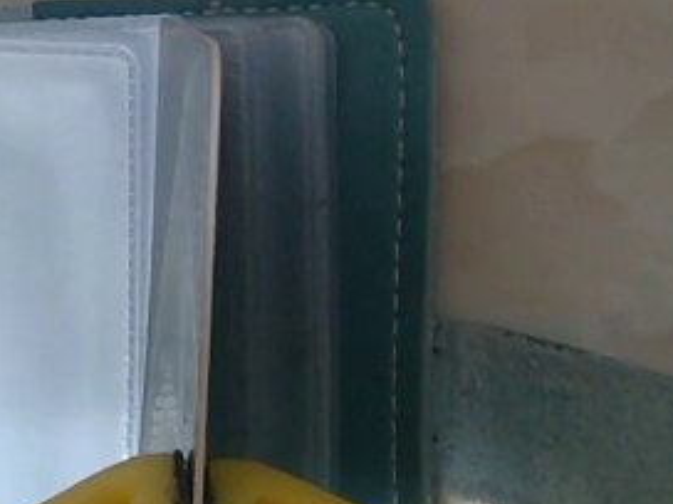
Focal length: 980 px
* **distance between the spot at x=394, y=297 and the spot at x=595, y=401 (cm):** 2.5
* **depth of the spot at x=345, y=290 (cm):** 12.5
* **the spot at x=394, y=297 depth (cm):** 12.3
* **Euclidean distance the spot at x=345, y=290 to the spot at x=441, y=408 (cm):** 1.9
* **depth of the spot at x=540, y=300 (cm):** 11.9
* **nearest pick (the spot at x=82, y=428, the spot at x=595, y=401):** spot at x=595, y=401
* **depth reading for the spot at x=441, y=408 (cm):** 12.5
